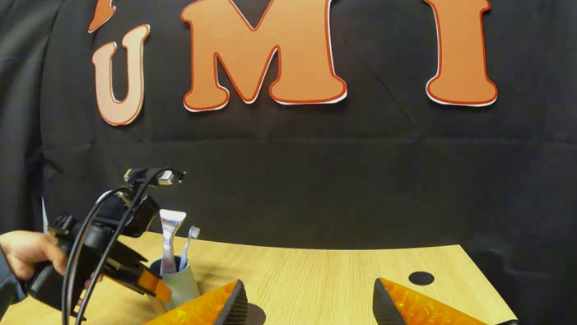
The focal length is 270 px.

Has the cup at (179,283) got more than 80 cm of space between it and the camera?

No

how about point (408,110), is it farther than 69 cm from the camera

No

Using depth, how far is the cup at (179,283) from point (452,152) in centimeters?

About 57.6 cm

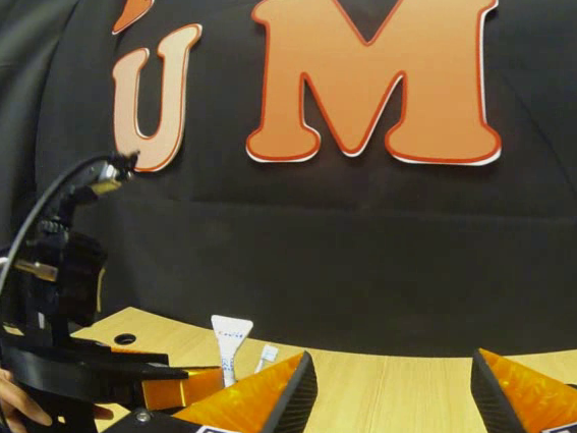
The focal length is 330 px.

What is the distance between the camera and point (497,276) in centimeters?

About 38.6 cm

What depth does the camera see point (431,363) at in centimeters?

About 46.5 cm

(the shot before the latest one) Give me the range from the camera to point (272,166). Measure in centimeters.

About 56.4 cm

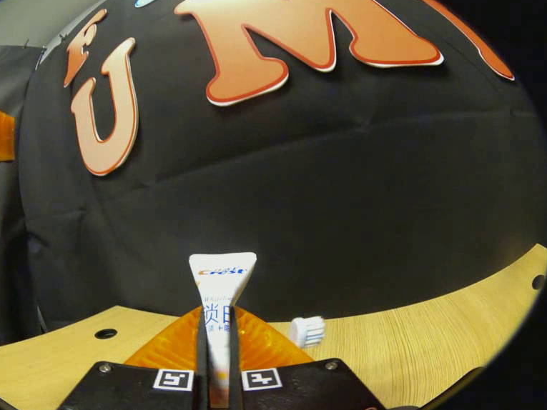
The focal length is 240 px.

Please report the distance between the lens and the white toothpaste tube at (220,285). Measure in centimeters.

About 13.7 cm

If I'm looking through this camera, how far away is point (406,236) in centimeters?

About 25.9 cm

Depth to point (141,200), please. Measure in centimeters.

About 35.1 cm

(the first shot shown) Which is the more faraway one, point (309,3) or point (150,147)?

Point (150,147)

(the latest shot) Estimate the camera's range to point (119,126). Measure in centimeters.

About 33.2 cm

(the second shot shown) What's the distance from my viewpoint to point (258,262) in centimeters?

About 54.7 cm

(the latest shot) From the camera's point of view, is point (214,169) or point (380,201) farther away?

Point (214,169)

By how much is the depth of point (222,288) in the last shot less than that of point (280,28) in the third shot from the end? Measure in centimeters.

32.8 cm

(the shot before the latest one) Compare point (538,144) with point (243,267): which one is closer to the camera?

Point (538,144)

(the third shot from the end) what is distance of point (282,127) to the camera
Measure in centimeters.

About 53.0 cm

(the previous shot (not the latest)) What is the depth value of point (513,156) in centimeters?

About 33.4 cm

